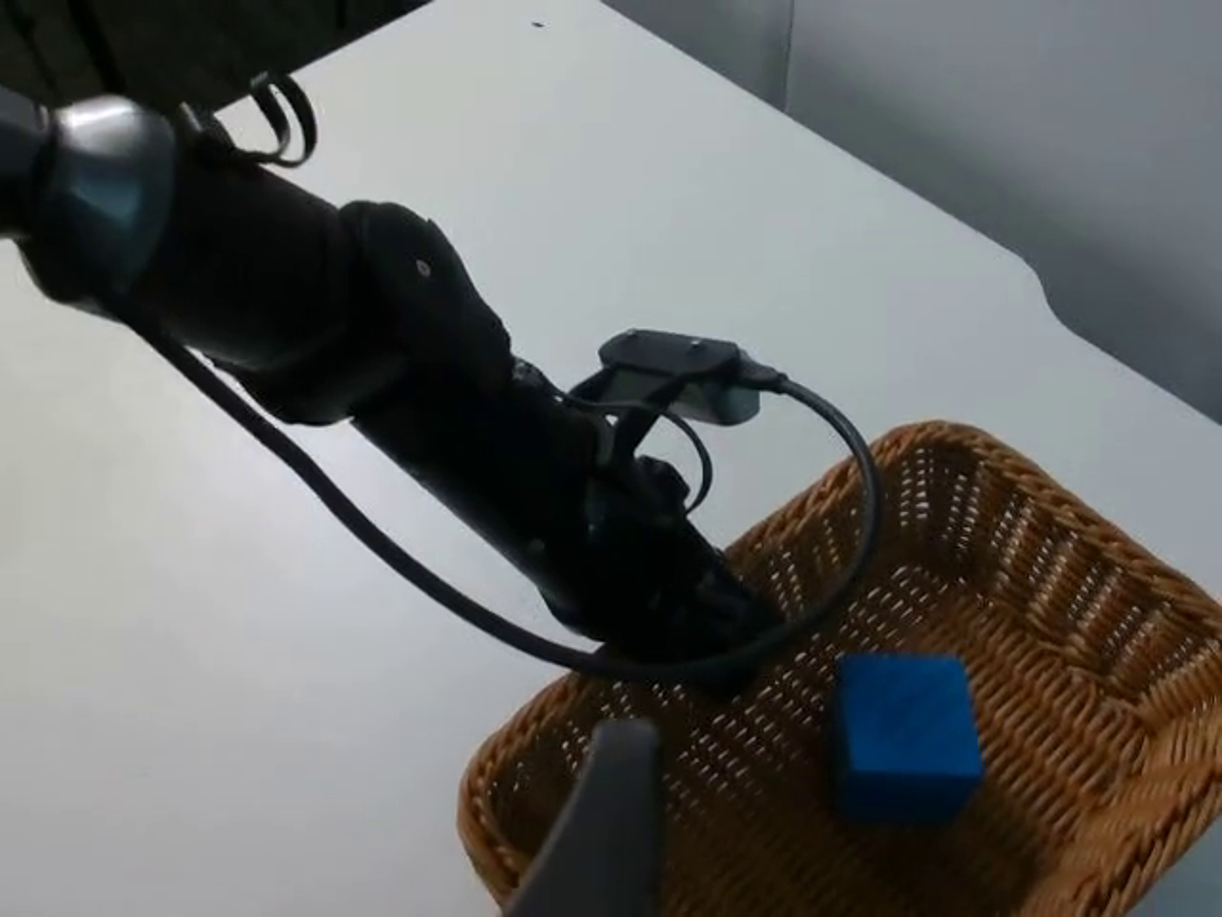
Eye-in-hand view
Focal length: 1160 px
Verify: width of the blue cube > 1 inch?
Answer:
Yes
The blue cube — depth? Roughly is fine.
Answer:
18 inches
From the camera, how far is the basket? Roughly is fine.
Answer:
21 inches
